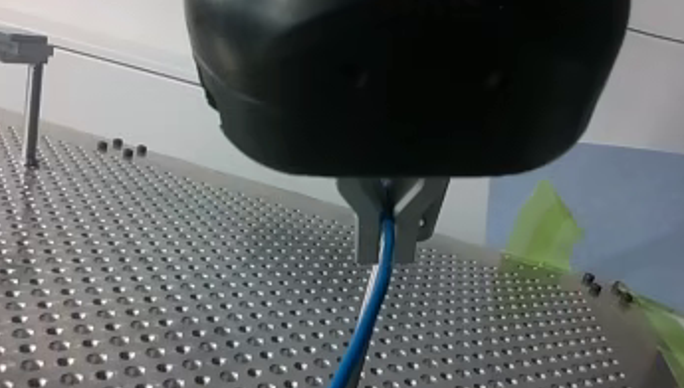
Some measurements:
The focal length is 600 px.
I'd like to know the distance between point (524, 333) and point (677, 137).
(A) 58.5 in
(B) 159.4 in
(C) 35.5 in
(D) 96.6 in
C

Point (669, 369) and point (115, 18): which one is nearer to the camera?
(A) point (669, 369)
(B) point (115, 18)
A

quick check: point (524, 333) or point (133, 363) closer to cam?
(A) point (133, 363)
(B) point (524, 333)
A

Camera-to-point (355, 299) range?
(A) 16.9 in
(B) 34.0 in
A

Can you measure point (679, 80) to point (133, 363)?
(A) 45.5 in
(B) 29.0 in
A

